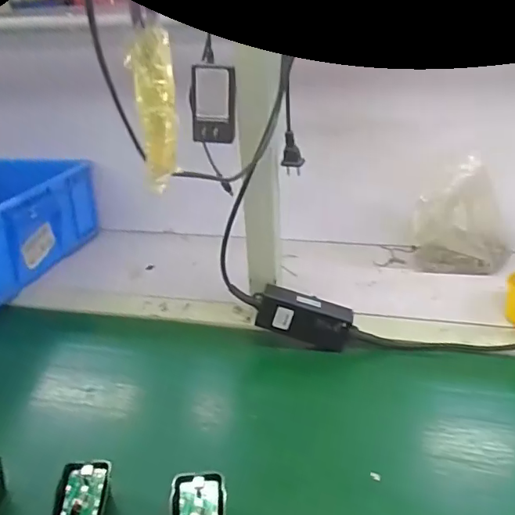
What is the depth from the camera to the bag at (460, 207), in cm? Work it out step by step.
Edges: (469, 155), (469, 274)
Real span across the view ≈ 18.4 cm
Apparent span = 274 − 155 = 119 px
Focal length ≈ 510 px
Depth = focal length × real span / apparent span = 510 × 18.4 / 119 = 78.9 cm
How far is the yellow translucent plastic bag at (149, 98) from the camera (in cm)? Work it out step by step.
Edges: (140, 30), (162, 190)
Real span across the view ≈ 6.9 cm
Apparent span = √((162 − 140)² + (190 − 30)²) = 162 px
Depth = focal length × real span / apparent span = 510 × 6.9 / 162 = 21.7 cm
